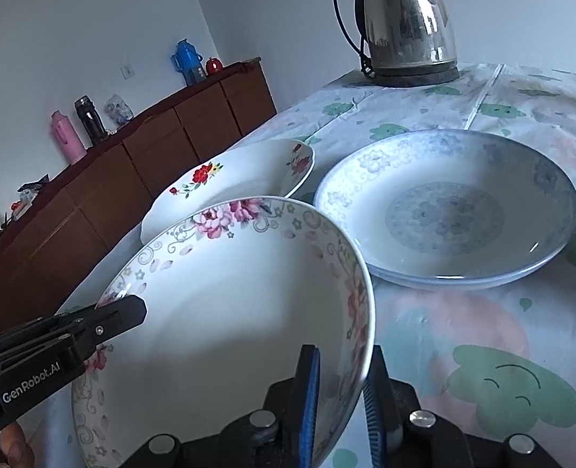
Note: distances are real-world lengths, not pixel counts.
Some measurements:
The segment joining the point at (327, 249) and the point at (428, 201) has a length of 0.112 m.
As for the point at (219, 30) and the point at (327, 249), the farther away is the point at (219, 30).
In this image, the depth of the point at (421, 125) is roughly 0.349 m.
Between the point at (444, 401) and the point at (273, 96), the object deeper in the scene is the point at (273, 96).
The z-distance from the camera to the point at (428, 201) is 0.226 m.
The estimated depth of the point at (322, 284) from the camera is 0.158 m.
